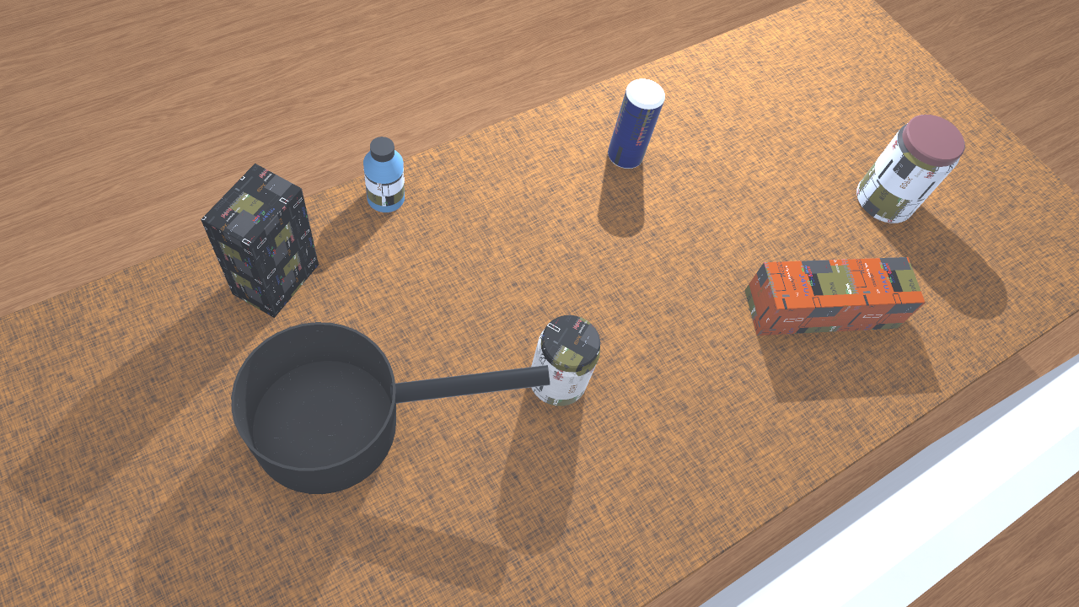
depth from camera for the jar located at x=566, y=358
A rough figure will do.
901 mm
The bottle located at x=383, y=175 — depth? A rough figure will do.
1034 mm
400 mm: is the box located at x=262, y=239 farther than that from the camera?
Yes
How far does the point at x=885, y=294 lie from the point of view of this shot? A rough figure will do.
1044 mm
Which is at less depth: the can located at x=636, y=122 or the point at x=329, y=450?
The point at x=329, y=450
At what distance from the camera does the point at x=392, y=152 appear? A rough figure will do.
1018 mm
